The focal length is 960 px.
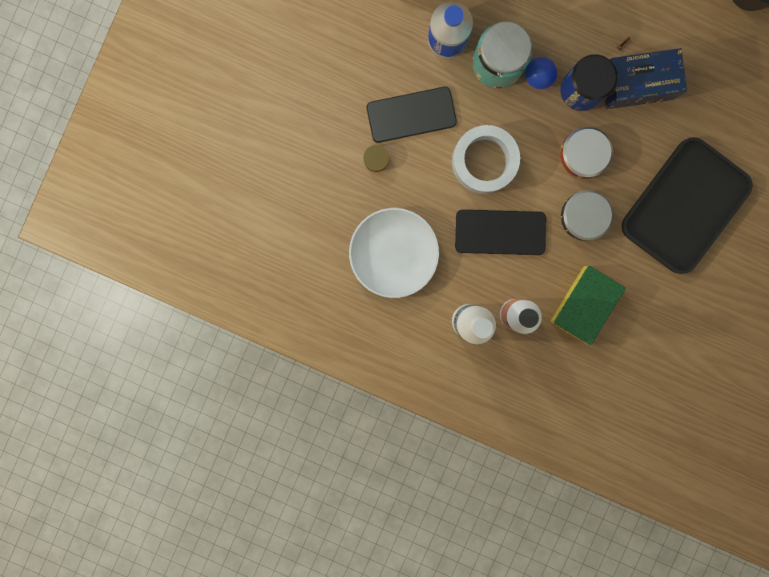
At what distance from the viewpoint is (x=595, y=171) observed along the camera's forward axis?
1616 mm

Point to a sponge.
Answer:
(588, 304)

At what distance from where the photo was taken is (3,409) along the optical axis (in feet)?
7.950

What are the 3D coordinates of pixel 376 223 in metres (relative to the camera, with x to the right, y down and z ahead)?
(-0.013, -0.112, 1.638)

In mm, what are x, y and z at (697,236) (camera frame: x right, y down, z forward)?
(539, -90, 1649)

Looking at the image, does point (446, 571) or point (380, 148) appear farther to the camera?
point (446, 571)

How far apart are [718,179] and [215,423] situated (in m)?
1.375

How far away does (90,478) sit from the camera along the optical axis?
2425mm

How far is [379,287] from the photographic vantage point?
1636mm

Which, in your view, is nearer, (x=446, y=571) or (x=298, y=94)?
(x=298, y=94)

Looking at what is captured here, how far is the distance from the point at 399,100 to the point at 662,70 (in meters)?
0.439

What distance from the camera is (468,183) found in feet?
5.260

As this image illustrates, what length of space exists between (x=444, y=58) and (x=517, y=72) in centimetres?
15.6

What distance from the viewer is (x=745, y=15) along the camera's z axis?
1.648 m

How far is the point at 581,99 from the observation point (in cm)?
156.4

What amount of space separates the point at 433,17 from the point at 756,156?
0.611 meters

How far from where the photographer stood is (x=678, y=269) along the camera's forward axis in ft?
5.413
